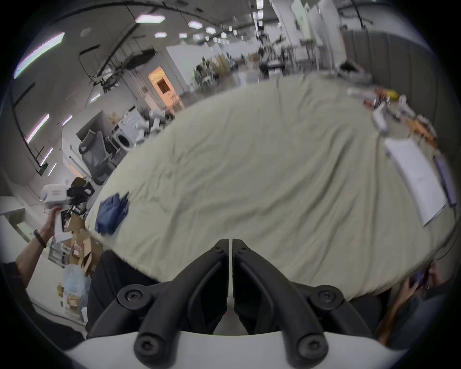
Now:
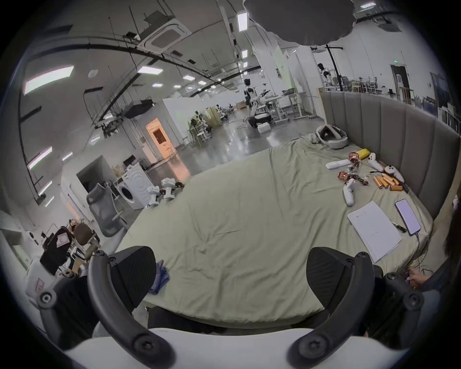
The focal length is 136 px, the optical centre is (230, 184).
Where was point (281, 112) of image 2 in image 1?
[297, 64]
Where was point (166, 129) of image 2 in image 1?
[170, 78]
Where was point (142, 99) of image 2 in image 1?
[143, 50]
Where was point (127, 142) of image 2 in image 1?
[128, 94]
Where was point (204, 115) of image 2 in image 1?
[211, 62]
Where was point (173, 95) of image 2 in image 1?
[178, 44]
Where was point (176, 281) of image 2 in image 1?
[132, 216]
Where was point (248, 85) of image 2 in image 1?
[261, 30]
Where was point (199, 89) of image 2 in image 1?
[208, 38]
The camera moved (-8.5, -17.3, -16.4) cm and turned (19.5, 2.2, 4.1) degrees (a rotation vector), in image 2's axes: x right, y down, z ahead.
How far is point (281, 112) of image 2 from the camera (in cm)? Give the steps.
In image 1: (297, 64)
Lens distortion: too large to triangulate
Depth by eye: about 382.3 cm
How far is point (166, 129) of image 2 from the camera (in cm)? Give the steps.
In image 1: (170, 78)
Lens distortion: too large to triangulate
Depth by eye: about 636.0 cm
